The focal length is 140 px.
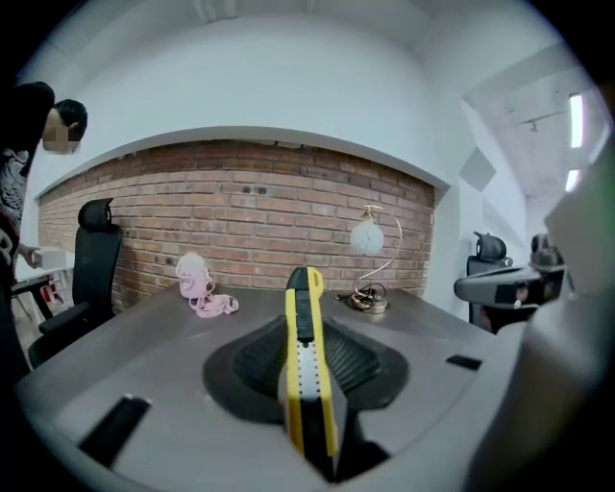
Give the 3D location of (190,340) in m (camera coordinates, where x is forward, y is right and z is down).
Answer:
(0.255, -0.272, 0.224)

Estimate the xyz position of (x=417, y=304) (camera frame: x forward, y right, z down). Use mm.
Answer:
(550, 520, 267)

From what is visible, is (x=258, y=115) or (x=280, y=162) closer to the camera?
(x=258, y=115)

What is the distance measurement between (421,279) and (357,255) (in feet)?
1.748

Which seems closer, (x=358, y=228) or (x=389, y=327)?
(x=389, y=327)

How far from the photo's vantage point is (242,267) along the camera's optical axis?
0.621 meters

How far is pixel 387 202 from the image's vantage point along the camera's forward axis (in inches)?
27.81

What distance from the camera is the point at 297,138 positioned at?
525 millimetres

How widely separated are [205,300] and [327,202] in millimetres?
651

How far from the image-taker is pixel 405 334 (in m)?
0.347

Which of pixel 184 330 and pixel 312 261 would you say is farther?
pixel 312 261

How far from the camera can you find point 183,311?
13.96 inches

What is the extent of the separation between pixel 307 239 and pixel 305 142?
1.417 feet

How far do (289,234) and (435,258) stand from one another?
92.6 centimetres

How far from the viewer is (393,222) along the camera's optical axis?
2.366 ft

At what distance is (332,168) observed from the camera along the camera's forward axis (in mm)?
645

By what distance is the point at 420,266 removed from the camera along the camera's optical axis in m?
0.781
